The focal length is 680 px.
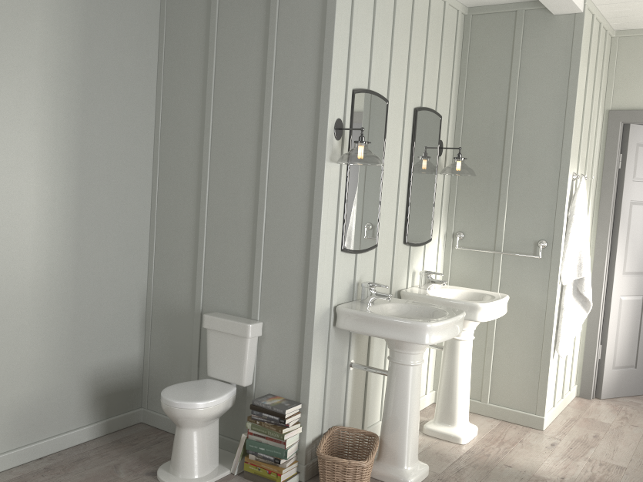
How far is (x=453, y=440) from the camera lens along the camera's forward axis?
14.0 ft

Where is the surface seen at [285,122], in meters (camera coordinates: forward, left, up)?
(3.49, 0.19, 0.61)

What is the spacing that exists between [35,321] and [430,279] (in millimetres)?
2408

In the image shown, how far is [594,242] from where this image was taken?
543cm

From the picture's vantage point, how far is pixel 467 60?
4.80 metres

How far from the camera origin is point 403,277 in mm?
4366

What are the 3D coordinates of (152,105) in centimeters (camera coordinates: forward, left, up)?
(391, 99, 79)

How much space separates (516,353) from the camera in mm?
4735

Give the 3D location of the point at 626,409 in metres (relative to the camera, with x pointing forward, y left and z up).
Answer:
(5.32, -2.23, -1.24)

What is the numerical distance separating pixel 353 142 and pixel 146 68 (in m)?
1.30

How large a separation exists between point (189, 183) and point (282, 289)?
2.79 feet

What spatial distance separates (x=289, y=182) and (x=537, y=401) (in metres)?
2.40

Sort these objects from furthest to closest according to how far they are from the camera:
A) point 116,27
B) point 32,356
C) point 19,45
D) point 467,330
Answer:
point 467,330 → point 116,27 → point 32,356 → point 19,45

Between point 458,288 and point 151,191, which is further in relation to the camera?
point 458,288

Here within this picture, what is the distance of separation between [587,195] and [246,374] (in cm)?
300

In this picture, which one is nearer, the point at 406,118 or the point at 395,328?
the point at 395,328

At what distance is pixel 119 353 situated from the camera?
389 cm

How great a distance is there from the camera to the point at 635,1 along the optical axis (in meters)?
4.50

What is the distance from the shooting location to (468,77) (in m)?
4.81

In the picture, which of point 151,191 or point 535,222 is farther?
point 535,222

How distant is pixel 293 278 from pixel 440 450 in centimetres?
149

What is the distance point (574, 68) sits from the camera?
14.7 ft

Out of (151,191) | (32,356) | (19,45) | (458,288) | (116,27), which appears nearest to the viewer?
(19,45)
